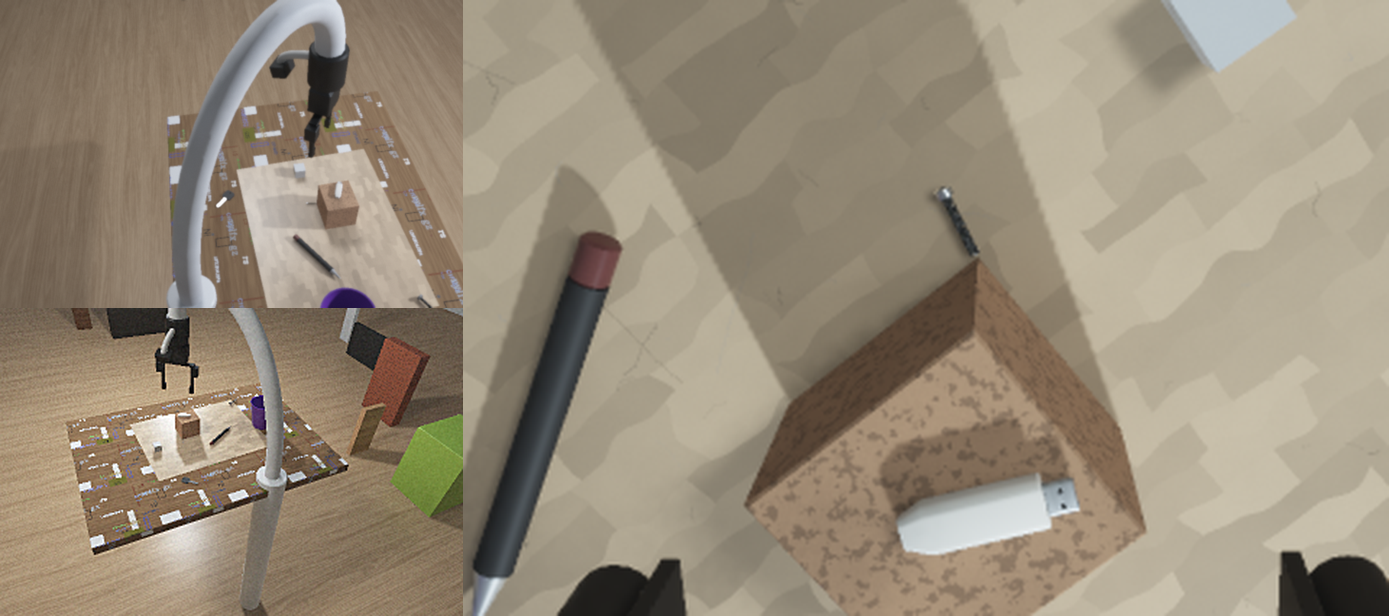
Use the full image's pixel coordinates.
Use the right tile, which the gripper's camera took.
Compared with the jaws, the box at (939, 435) is off to the left.
The distance separating the pen at (544, 415) from the fingertips is 21.5 cm.
To bring the tool in line with the bolt at (957, 218), nudge it left.
From the end effector fingertips to the plug at (985, 514) it is 12.3 cm.
Projected onto the approach axis, the distance from the fingertips to the box at (939, 435) comes to 12.0 cm.
